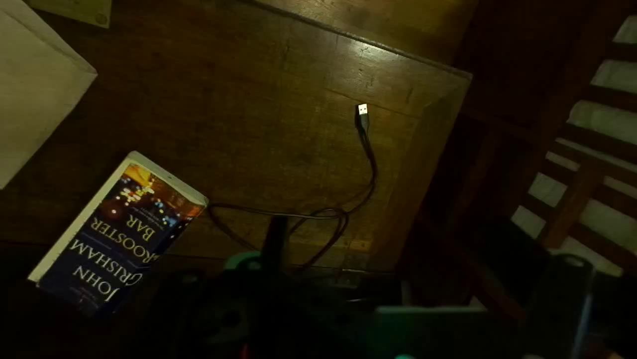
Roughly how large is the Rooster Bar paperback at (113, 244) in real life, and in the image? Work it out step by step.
Physical size ~ 20.5 cm
Edges: (67, 301), (171, 175)
Apparent size = sqrt((171 - 67)**2 + (301 - 175)**2) = 163 px
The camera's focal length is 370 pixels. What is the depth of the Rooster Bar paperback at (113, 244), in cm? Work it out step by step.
Distance = focal length * physical size / apparent size = 370 * 20.5 / 163 = 46.5 cm
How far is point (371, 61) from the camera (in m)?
0.477
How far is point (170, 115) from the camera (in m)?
0.437
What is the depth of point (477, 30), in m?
1.276
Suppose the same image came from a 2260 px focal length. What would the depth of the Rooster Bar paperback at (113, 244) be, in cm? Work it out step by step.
Distance = focal length * physical size / apparent size = 2260 * 20.5 / 163 = 284.2 cm
